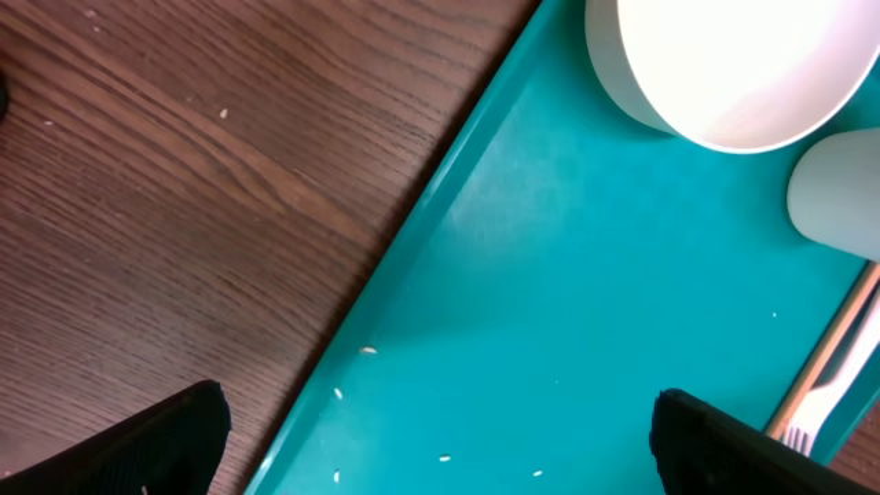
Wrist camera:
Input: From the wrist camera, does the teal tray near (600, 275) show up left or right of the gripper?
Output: Right
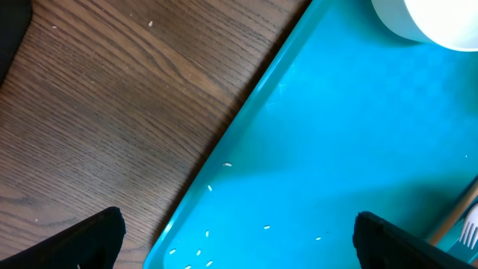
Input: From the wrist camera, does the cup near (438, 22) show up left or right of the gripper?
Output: Right
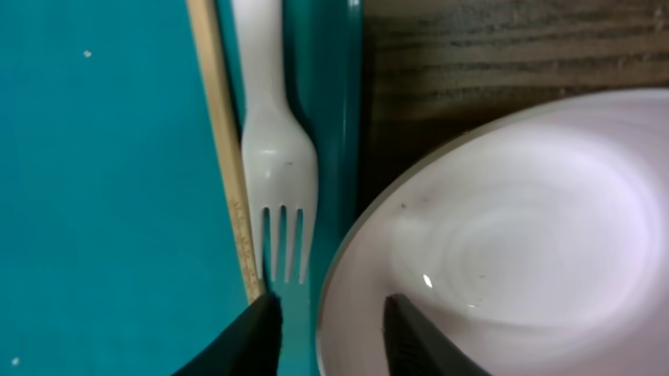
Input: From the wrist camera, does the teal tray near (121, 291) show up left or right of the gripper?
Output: Left
